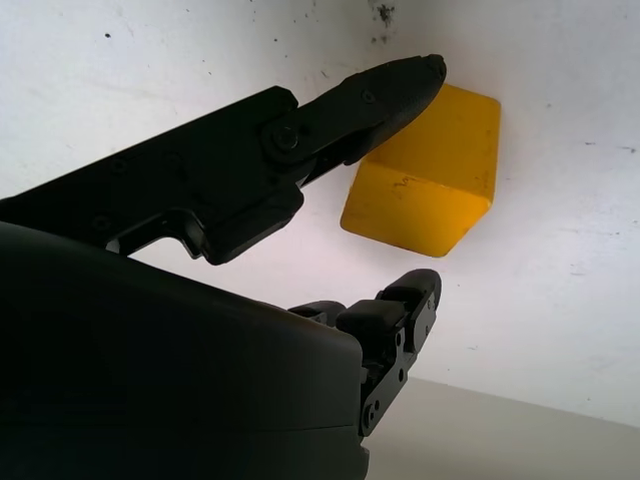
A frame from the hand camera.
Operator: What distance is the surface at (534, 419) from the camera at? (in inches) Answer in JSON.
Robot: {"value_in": 21.9}
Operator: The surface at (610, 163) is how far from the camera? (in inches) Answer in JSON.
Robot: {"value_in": 6.3}
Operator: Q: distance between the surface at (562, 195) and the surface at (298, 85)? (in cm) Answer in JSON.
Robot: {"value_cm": 13.2}
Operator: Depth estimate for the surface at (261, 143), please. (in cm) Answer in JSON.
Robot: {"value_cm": 8.5}
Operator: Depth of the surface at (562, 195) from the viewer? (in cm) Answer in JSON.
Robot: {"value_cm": 18.3}
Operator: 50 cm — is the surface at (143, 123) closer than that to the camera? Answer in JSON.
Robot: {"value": true}
